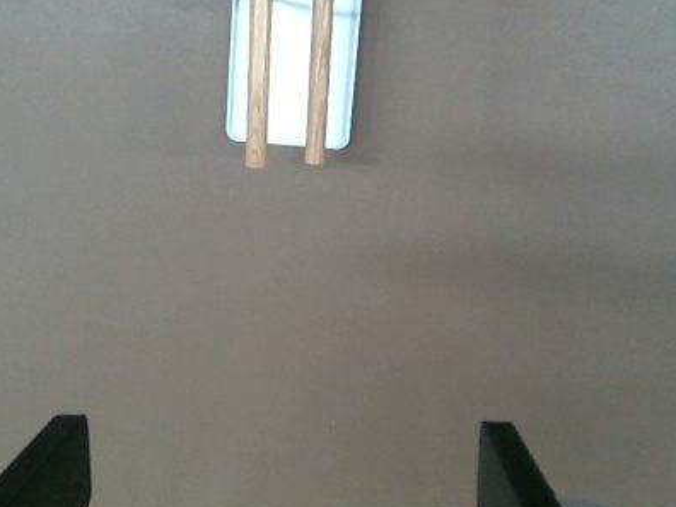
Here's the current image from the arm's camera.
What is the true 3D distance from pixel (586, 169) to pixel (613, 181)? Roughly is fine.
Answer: 3 cm.
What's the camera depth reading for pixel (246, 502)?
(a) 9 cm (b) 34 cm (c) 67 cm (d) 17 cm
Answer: c
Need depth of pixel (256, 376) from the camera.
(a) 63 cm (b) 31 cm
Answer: a
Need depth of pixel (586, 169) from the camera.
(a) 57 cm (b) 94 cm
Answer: a
